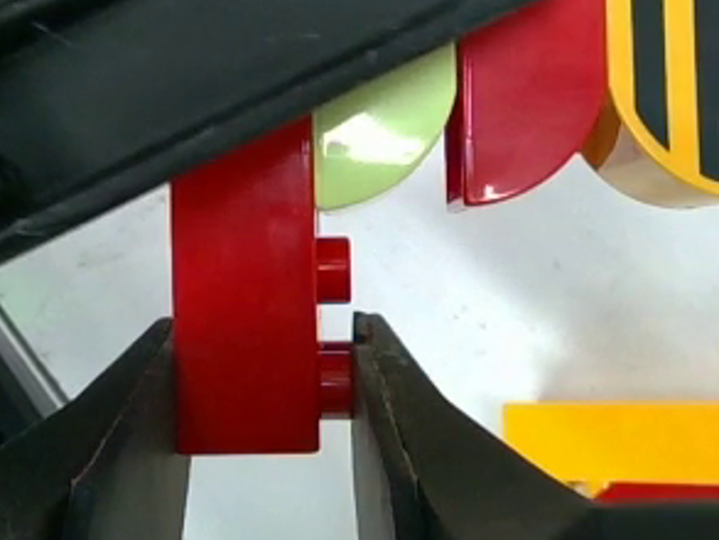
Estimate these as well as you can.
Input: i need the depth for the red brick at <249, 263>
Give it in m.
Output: 0.126
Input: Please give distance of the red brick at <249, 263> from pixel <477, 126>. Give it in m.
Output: 0.034
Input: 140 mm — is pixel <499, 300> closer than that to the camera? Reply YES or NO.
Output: NO
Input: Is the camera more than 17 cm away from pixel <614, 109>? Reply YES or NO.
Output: NO
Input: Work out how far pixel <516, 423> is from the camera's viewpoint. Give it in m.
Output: 0.256
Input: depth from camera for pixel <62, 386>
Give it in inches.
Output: 14.3
